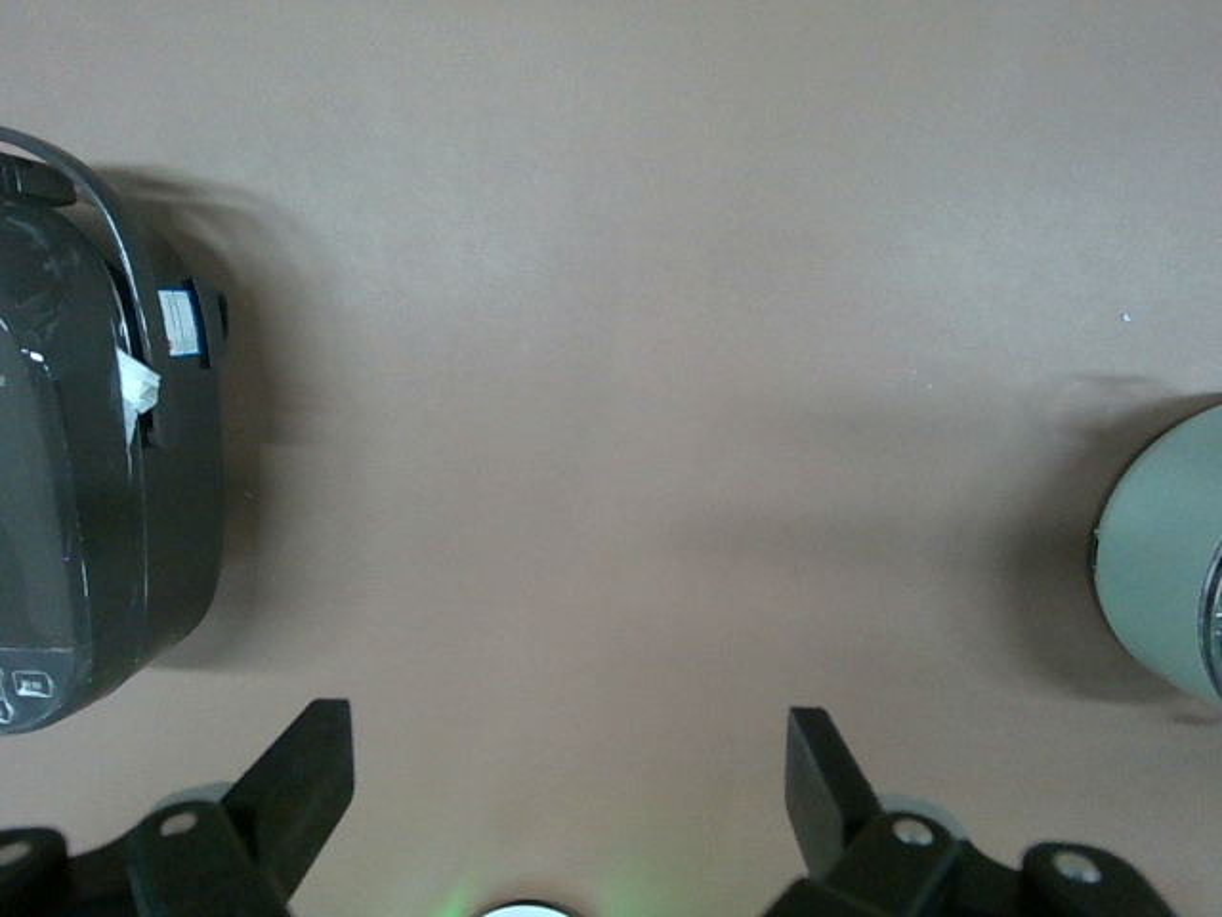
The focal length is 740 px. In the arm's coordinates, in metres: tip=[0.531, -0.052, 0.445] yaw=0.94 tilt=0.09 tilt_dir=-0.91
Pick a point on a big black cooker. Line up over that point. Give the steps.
Big black cooker: pixel (77, 518)
Where the gripper would land: (617, 448)
Error right in the picture ≈ -0.319 m
Error up in the picture ≈ -0.009 m
Picture right, in the arm's axes = (cos(yaw), sin(yaw)) = (cos(0.94), sin(0.94)) = (0.590, 0.808)
Picture up, in the arm's axes = (-sin(yaw), cos(yaw)) = (-0.808, 0.590)
Move = error right × picture right + error up × picture up = -0.319 × (0.590, 0.808) + (-0.009) × (-0.808, 0.590) = (-0.181, -0.263) m
Target = tip + move = (0.531, -0.052) + (-0.181, -0.263) = (0.350, -0.315) m
Distance to move = √((-0.181)² + (-0.263)²) = 0.319 m
Lined up before moving (within 0.02 m)? 0.319 ≥ 0.02, so no
